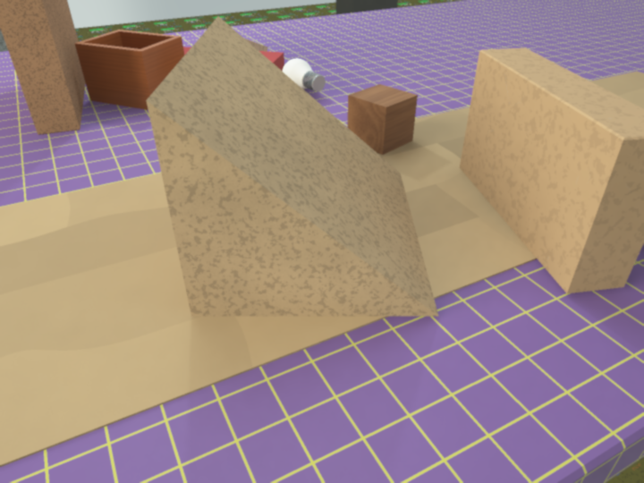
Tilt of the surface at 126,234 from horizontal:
0°
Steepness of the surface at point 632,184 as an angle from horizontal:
90°
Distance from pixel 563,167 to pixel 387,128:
158 millimetres
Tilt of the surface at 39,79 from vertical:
0°
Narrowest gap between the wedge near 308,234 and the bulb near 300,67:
156 millimetres
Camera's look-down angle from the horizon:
35°
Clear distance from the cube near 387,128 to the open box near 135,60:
193 millimetres
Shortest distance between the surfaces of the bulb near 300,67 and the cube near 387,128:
91 millimetres
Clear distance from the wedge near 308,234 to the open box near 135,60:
161 millimetres
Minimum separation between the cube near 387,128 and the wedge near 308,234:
31 millimetres
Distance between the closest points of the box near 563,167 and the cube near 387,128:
55 millimetres
